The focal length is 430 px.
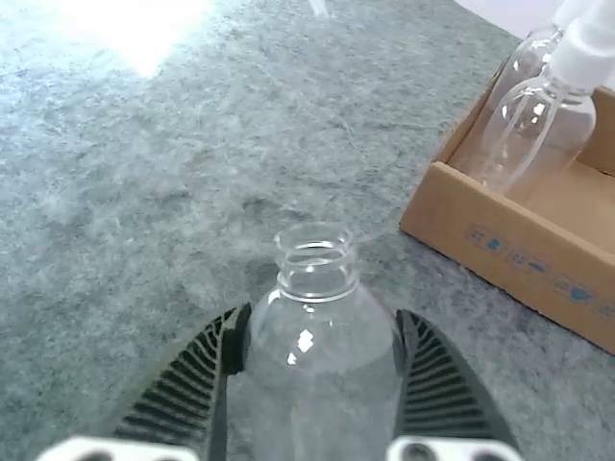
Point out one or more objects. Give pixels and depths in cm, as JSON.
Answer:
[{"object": "open bottle", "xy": [322, 360], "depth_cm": 10.9}]

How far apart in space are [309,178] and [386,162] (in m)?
0.059

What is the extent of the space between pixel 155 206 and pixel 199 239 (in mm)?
35

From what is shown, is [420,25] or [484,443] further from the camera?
[420,25]

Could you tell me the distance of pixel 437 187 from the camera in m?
0.226

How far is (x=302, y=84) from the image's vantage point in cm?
34.0

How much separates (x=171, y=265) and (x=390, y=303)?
119 millimetres

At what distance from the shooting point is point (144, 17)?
14.18 inches

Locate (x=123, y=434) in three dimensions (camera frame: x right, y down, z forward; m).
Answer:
(-0.035, 0.037, 0.079)

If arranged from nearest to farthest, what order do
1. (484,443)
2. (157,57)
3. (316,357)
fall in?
1. (484,443)
2. (316,357)
3. (157,57)

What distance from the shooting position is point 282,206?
10.33 inches

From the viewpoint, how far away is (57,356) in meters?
0.194

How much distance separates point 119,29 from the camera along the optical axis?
34.4cm

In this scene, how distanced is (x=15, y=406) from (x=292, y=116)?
9.17 inches

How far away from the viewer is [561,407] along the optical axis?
216mm

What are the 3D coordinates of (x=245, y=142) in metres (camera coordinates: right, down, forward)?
(-0.047, -0.059, 0.288)

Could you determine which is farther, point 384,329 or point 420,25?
point 420,25

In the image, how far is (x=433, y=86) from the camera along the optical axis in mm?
373
